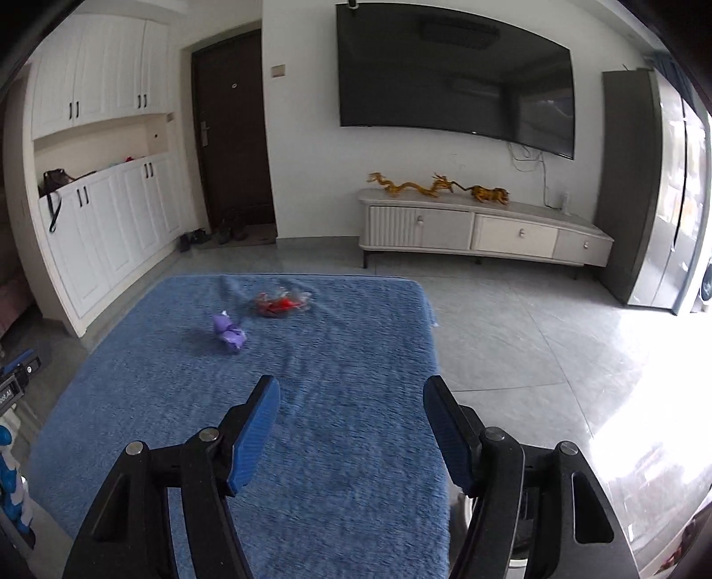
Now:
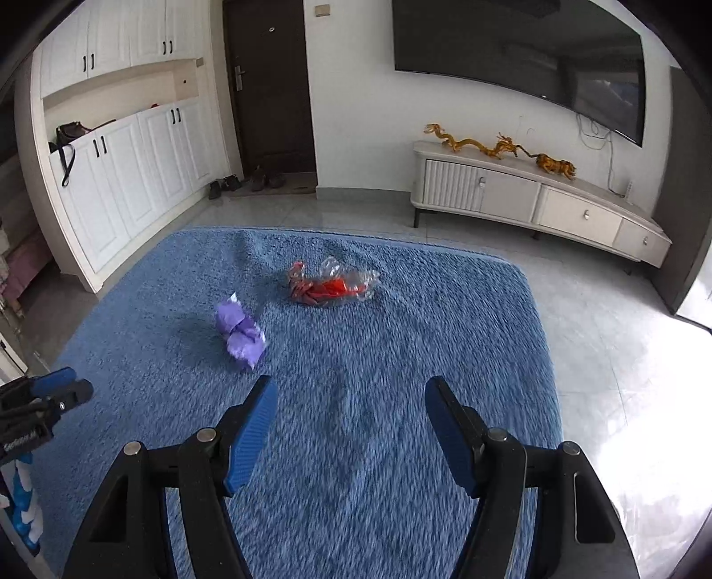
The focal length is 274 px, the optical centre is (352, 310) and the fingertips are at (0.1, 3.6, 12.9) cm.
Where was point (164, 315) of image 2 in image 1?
[173, 331]
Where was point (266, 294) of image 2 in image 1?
[243, 313]
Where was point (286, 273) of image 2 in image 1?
[255, 300]
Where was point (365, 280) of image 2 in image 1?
[302, 298]
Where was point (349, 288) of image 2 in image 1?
[293, 304]
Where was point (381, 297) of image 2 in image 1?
[314, 309]
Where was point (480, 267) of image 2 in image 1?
[385, 286]
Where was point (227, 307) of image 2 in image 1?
[220, 317]
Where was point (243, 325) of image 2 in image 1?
[232, 327]
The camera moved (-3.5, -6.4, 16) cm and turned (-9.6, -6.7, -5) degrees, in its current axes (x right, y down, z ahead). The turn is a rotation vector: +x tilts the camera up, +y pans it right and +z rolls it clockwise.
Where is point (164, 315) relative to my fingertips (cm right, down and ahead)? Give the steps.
Match in image 1: (173, 331)
Lens distortion: too large to triangulate
Depth by eye ~ 27.1 cm
Right of the camera ~ -22.3 cm
Down from the camera ~ 0.7 cm
Offset = (right, down, depth) - fingertips = (-22.3, 0.7, 27.1) - (0.1, 3.6, 12.9) = (-22.4, -2.9, 14.2) cm
Would closing now pinch that exact spot? no
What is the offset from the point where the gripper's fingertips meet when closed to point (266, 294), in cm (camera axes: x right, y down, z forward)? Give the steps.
Match in image 1: (243, 313)
Lens distortion: small
With the camera's turn undone = (243, 313) rotated by (9.6, 6.7, 5) degrees = (279, 260)
Parallax in y = 260 - 294 = -34 px
Pixels from centre = 260 - 310 = -50 px
Depth = (focal length * move down - pixels from centre * move ahead) / parallax = (274 * (-6.4) - (-50) * 16) / (-34) = (-1753.6 - (-800)) / (-34) = -953.6 / (-34) = 28.0 cm
Right of the camera ~ -9.1 cm
Down from the camera ~ -1.7 cm
Offset = (right, down, depth) - fingertips = (-9.1, -1.7, 28.0) - (0.1, 3.6, 12.9) = (-9.2, -5.3, 15.1) cm
Would closing now pinch that exact spot? no
